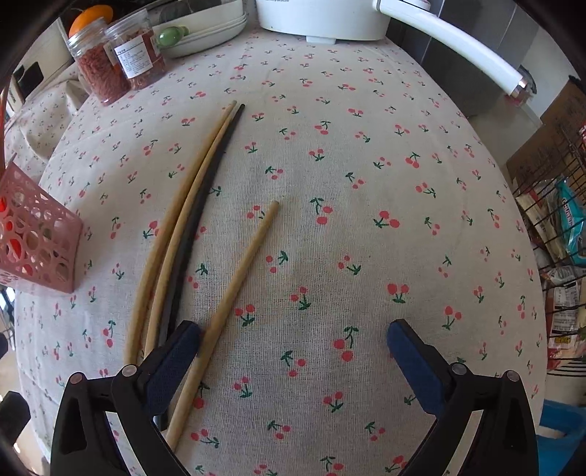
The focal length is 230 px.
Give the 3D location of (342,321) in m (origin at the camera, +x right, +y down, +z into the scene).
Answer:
(0.025, 0.033, 0.113)

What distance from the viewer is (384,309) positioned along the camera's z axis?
11.5cm

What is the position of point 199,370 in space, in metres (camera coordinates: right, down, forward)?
(-0.051, 0.060, 0.101)

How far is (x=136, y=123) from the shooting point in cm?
16.2

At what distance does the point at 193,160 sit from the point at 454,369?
19.4cm

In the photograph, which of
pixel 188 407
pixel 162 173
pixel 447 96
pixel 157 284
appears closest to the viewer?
pixel 188 407

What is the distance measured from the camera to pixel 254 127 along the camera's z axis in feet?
0.506

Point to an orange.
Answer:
[89,16]

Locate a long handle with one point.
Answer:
(457, 48)

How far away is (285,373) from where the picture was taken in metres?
0.105

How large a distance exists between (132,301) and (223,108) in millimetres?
173

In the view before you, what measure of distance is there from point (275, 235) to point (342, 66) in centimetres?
23.0

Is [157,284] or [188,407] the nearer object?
[188,407]

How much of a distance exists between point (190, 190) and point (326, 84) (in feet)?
0.553

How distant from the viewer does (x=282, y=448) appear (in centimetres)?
9.0

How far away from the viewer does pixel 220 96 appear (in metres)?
0.168

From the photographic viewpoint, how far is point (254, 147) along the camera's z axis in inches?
5.80

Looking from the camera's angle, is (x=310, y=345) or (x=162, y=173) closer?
(x=310, y=345)

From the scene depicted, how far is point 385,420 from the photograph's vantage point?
94 millimetres
